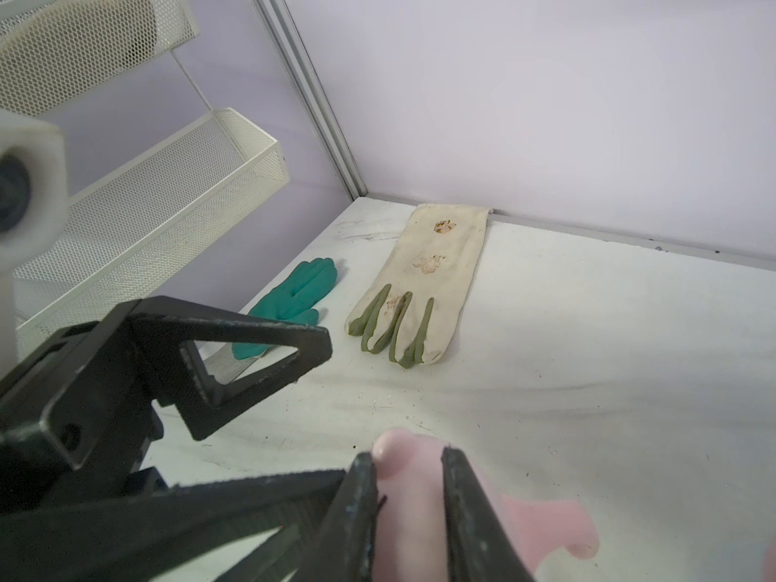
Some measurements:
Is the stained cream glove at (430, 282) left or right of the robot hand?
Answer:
right
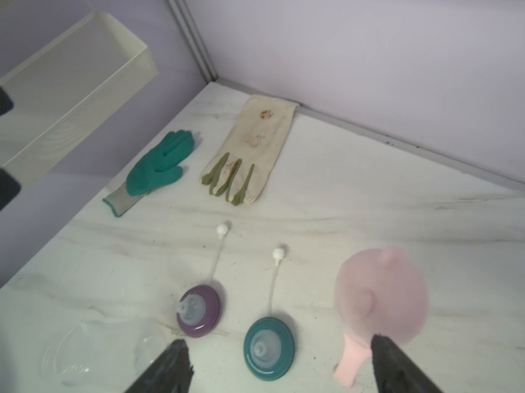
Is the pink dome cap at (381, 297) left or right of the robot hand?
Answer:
right
